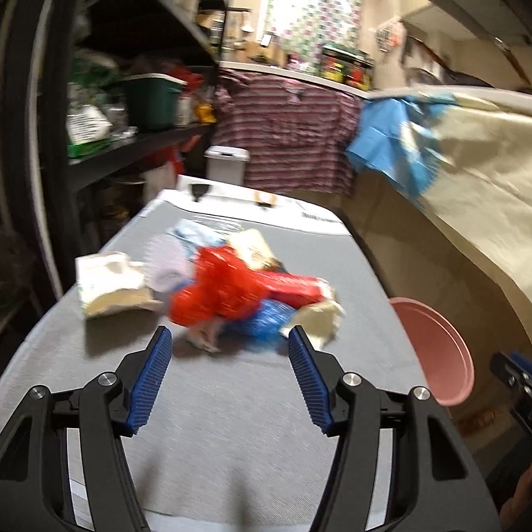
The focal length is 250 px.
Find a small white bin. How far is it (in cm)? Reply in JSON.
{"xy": [227, 164], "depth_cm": 110.3}
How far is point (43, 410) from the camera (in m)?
0.052
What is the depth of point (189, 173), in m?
1.282
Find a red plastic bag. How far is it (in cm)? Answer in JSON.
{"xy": [219, 291], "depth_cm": 22.7}
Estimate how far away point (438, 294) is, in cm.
53.0
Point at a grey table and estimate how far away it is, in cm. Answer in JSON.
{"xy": [231, 430], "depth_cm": 18.4}
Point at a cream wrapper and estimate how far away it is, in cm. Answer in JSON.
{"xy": [317, 319], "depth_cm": 27.5}
